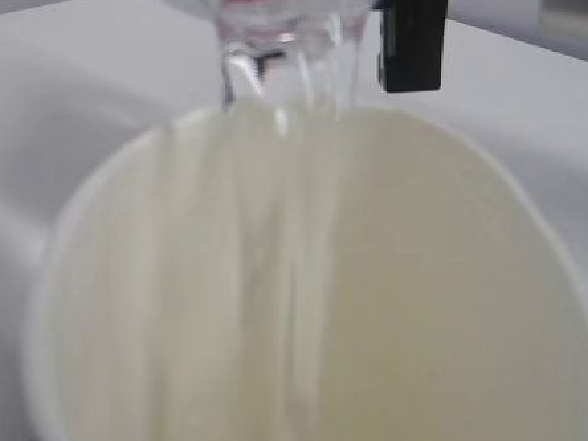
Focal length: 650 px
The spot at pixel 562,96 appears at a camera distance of 48.2 centimetres.
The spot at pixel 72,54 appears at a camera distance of 39.6 centimetres.
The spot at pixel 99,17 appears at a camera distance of 46.0 centimetres.
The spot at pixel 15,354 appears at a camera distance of 20.0 centimetres.
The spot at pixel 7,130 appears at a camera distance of 31.0 centimetres.
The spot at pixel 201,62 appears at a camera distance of 42.1 centimetres.
